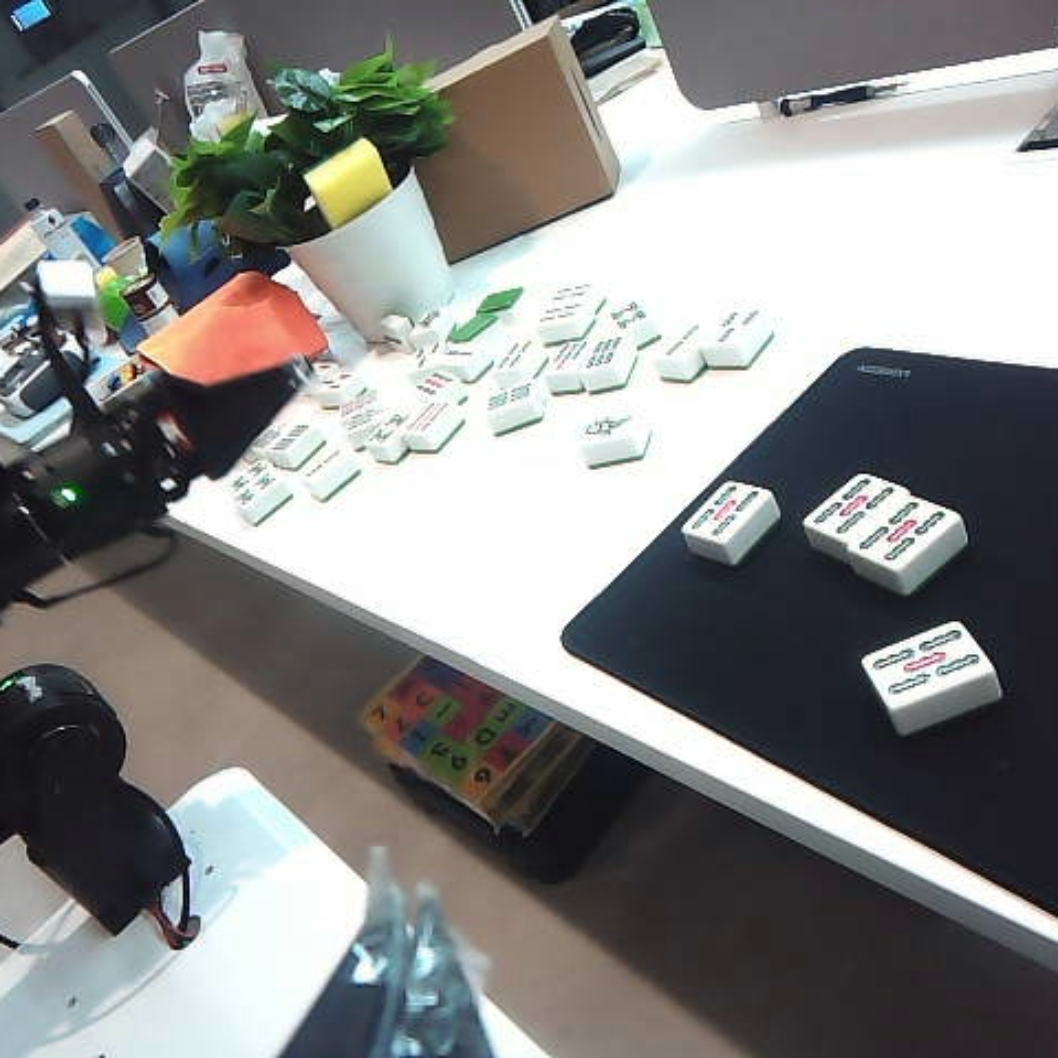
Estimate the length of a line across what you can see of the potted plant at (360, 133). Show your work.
Actual size ≈ 20.6 cm
Endpoints: (293, 259), (398, 65)
Size in pixels = √((398 − 293)² + (259 − 65)²) = 221 px
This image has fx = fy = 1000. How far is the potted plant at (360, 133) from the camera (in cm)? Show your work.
Depth = focal length × actual size / size in pixels = 1000 × 20.6 / 221 = 93.2 cm
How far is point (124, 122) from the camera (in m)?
1.824
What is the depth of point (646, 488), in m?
0.648
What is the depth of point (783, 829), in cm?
43.7
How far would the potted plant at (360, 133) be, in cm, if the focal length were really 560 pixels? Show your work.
Depth = focal length × actual size / size in pixels = 560 × 20.6 / 221 = 52.2 cm
